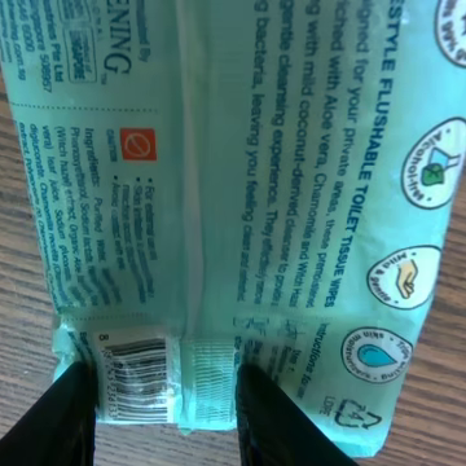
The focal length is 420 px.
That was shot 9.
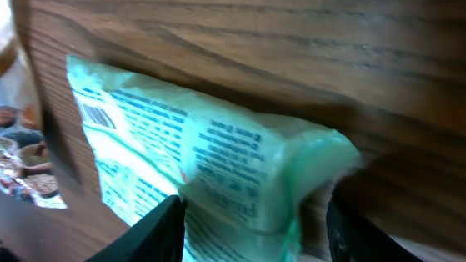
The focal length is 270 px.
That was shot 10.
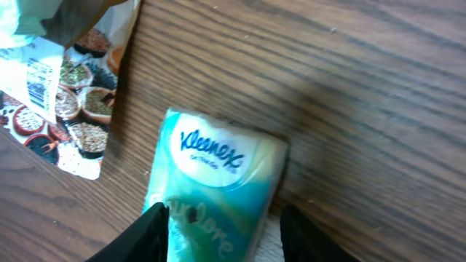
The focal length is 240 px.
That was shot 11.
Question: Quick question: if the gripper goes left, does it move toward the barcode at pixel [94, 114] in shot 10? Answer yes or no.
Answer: Yes.

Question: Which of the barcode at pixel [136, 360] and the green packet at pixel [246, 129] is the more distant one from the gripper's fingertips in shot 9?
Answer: The green packet.

